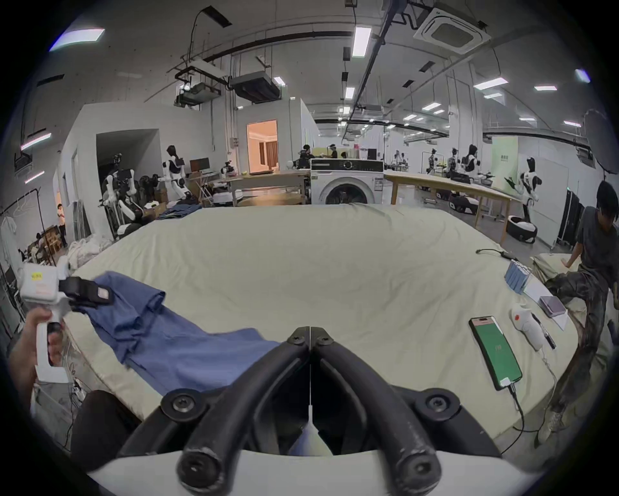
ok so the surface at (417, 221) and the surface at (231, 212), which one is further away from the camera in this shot the surface at (231, 212)
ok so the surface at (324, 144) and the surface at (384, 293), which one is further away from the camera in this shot the surface at (324, 144)
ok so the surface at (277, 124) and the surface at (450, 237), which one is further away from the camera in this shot the surface at (277, 124)
